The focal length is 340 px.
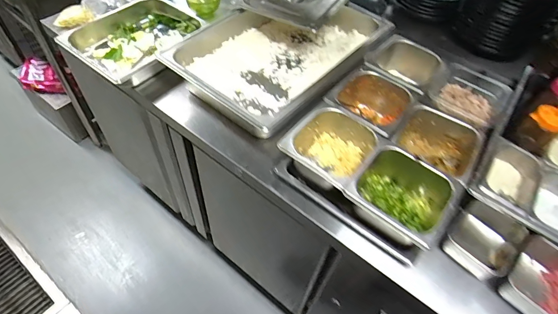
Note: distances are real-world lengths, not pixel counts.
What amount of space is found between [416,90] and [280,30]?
49.0 centimetres

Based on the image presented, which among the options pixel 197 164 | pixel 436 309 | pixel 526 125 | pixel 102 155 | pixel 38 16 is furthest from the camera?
pixel 102 155

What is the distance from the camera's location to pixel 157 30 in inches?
38.90

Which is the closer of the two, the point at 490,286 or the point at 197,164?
the point at 490,286

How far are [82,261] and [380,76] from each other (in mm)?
1412

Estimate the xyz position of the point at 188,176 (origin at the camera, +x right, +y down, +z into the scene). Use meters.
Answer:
(-0.279, 0.060, 1.057)

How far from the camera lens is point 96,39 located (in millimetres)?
995

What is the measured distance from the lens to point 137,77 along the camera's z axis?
865 millimetres

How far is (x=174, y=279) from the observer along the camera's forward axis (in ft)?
4.908

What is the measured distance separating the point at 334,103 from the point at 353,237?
0.935ft

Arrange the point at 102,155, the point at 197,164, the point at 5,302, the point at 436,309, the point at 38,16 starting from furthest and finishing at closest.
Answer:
the point at 102,155
the point at 5,302
the point at 38,16
the point at 197,164
the point at 436,309

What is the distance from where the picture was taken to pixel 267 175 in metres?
0.736

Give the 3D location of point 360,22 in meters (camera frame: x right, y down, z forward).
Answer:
(0.242, -0.399, 1.013)

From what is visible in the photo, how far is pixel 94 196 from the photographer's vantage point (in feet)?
5.491

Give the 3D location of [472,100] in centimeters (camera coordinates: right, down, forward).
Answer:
(49.3, -14.4, 86.8)

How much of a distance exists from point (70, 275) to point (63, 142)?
76.6 cm

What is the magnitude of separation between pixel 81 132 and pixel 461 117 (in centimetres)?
175.0

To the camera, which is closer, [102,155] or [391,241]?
[391,241]

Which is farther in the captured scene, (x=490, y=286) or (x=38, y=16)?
(x=38, y=16)

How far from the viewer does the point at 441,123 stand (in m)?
0.760

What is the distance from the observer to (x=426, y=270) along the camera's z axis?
0.647 meters

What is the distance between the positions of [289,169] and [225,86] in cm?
30.9

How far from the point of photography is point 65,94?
1.606 m
